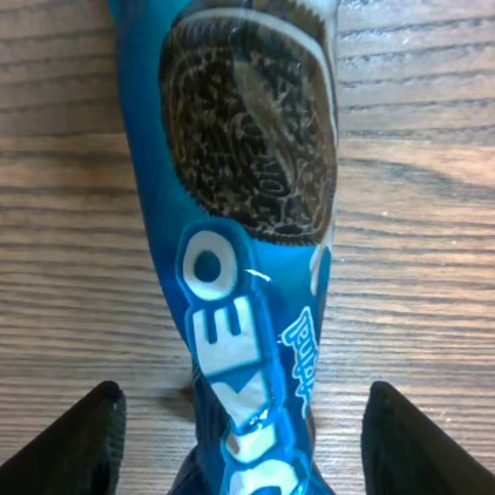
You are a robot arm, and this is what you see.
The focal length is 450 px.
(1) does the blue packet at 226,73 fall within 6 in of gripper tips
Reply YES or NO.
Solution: YES
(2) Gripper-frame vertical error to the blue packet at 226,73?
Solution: up 2.6 in
